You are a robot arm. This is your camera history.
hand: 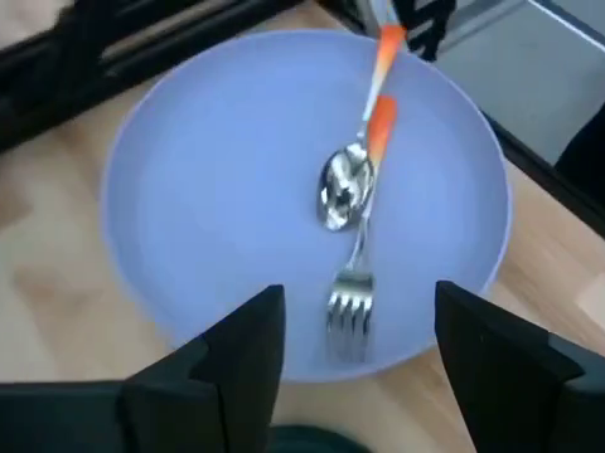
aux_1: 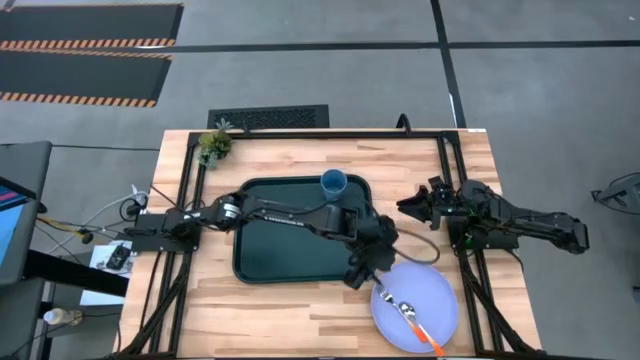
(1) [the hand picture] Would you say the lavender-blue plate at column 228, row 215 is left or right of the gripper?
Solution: left
